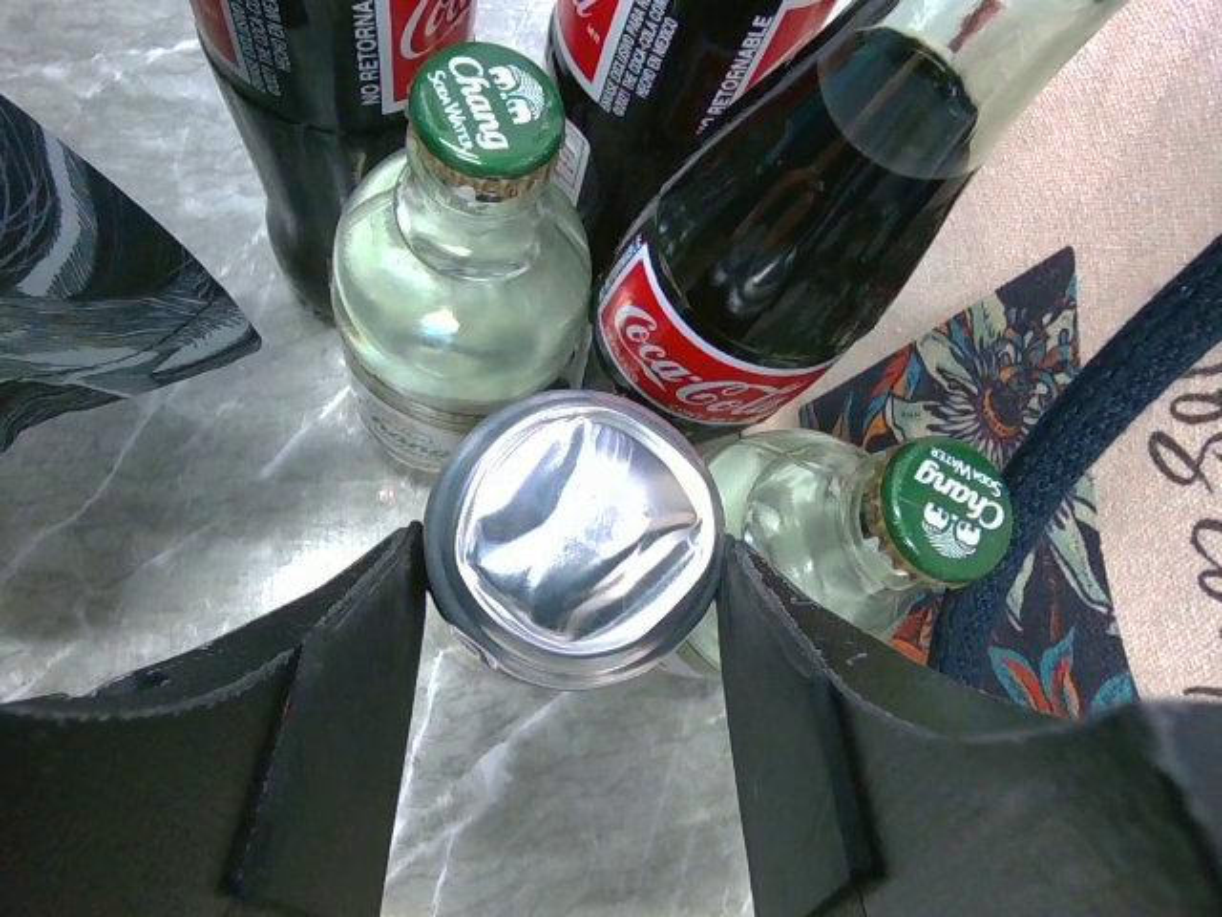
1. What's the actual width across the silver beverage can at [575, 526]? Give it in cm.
About 5.3 cm.
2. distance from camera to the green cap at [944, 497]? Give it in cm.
Somewhere near 13.1 cm.
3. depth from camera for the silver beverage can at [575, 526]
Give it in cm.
That's 13.2 cm.
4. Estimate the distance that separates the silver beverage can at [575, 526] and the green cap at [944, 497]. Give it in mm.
Roughly 65 mm in a straight line.
